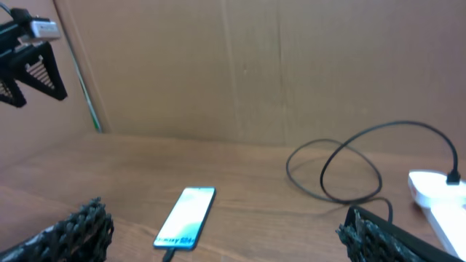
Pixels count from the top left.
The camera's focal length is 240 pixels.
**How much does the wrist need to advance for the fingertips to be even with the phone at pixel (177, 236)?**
21.8 cm

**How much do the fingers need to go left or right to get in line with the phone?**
left by 9.3 cm

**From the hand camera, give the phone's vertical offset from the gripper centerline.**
down by 26.1 cm

